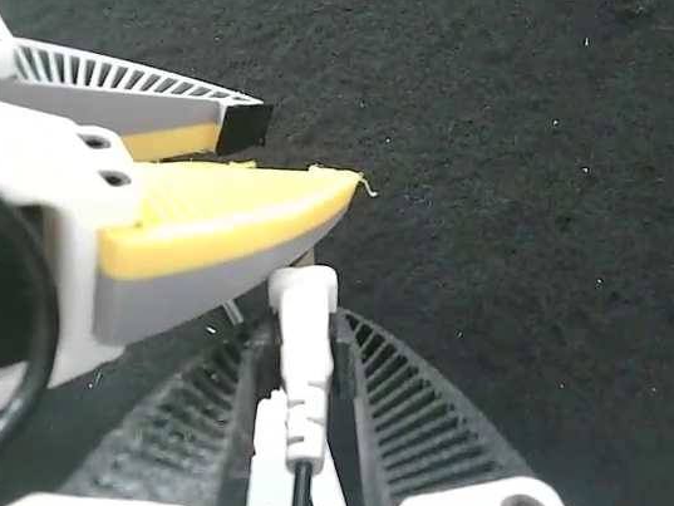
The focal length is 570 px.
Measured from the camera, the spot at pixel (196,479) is 8.1cm away.
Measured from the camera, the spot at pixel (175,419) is 9.2cm away.
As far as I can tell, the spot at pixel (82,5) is 26.2cm from the camera.
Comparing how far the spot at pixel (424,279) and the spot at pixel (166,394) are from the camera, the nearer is the spot at pixel (166,394).
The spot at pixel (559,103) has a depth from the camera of 22.8cm.
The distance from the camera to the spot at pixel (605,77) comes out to 23.1cm.
